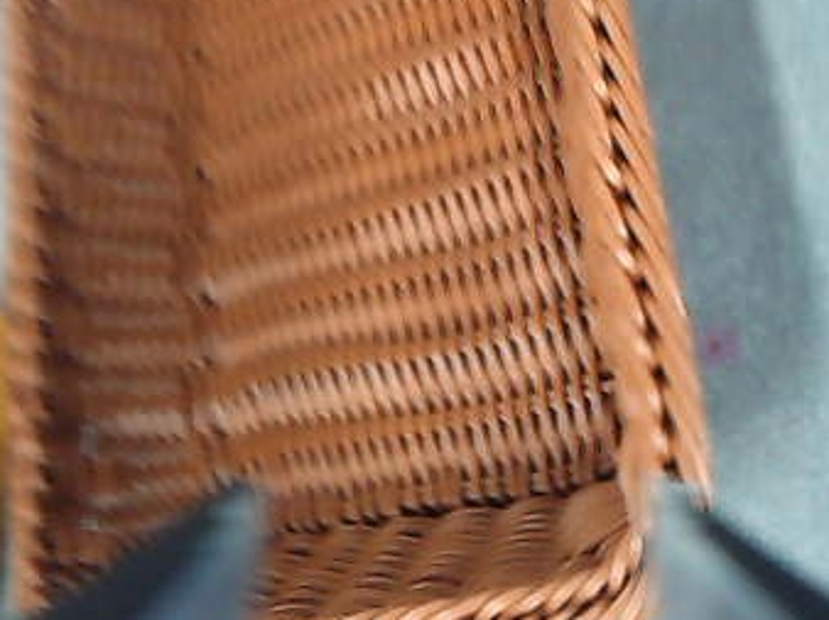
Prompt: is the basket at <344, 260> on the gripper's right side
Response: no

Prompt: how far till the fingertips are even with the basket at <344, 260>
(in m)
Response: 0.199 m

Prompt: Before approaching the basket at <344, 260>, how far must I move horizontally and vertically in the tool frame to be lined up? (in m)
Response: left 0.038 m, down 0.039 m

